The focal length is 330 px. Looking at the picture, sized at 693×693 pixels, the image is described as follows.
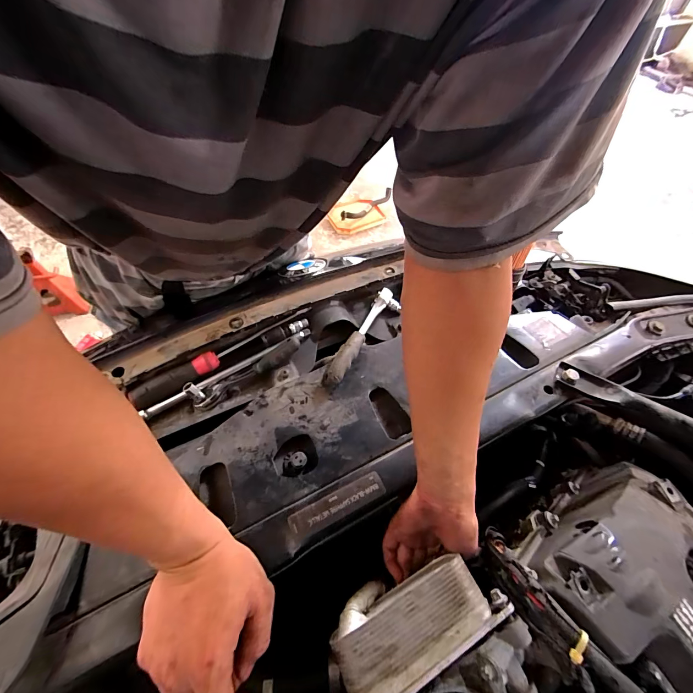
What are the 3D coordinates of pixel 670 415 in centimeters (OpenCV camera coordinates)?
(39.0, 8.2, 38.1)

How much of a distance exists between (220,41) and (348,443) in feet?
1.14

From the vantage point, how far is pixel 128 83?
5.36 inches

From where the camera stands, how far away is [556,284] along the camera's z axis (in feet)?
2.05

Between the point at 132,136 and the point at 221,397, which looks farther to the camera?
the point at 221,397

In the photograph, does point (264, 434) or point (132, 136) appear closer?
point (132, 136)

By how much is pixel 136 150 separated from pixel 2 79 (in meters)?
0.05

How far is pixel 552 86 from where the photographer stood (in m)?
0.15

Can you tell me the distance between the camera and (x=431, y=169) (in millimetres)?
194

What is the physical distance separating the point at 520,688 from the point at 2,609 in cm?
43.9

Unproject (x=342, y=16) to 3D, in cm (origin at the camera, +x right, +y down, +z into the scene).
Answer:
(-0.1, -14.7, 14.1)

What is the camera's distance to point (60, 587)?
0.986 feet

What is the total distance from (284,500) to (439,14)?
0.39 m

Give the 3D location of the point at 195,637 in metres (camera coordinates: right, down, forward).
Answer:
(-0.107, 0.207, 0.248)

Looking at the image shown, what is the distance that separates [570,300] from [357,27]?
0.61 m

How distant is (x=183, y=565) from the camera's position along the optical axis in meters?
0.28

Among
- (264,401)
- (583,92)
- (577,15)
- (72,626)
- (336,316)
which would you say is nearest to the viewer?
(577,15)

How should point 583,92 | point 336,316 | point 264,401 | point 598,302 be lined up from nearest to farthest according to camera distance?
point 583,92, point 264,401, point 336,316, point 598,302

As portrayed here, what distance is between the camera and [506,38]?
5.63 inches

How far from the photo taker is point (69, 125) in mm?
151

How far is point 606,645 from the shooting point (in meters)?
0.28

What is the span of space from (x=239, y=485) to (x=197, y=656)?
0.453 feet

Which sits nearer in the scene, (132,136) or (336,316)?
(132,136)
